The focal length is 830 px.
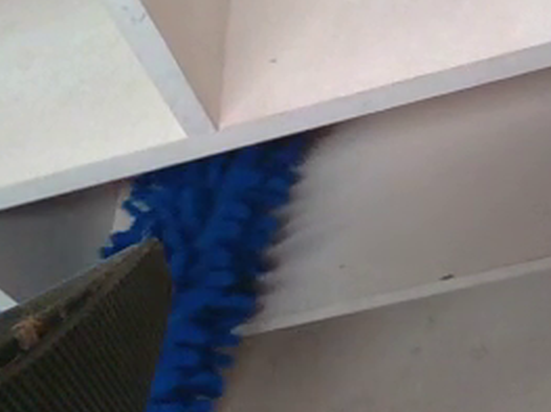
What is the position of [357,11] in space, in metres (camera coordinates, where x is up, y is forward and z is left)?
(0.074, 0.311, -0.031)

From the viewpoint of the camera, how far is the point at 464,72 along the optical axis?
27.6cm

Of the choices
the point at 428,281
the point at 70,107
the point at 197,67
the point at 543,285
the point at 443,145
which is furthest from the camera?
the point at 543,285

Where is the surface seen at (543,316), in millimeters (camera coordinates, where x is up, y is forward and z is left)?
(-66, 477, -159)

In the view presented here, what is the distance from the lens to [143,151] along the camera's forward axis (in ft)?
1.039

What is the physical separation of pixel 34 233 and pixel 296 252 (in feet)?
0.400

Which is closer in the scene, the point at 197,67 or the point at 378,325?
the point at 197,67

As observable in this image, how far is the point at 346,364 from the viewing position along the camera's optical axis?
0.514m

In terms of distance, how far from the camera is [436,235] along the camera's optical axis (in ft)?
1.288

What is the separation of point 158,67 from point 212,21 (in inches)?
1.89

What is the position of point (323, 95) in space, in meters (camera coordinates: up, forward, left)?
(0.039, 0.292, -0.017)

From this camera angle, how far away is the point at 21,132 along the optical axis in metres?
0.349

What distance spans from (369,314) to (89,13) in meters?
0.256

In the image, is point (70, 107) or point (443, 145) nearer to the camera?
point (70, 107)

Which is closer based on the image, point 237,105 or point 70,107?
point 237,105

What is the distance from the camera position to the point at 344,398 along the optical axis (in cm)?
50.1

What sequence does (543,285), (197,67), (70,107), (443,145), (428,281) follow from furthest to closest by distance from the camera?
(543,285) > (443,145) > (428,281) > (70,107) > (197,67)

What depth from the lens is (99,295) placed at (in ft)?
0.404

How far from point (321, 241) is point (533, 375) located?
0.495 feet

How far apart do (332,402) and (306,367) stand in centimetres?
3.2

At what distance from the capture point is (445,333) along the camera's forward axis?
498mm

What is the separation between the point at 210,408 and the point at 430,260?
0.118m

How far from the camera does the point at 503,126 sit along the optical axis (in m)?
0.414
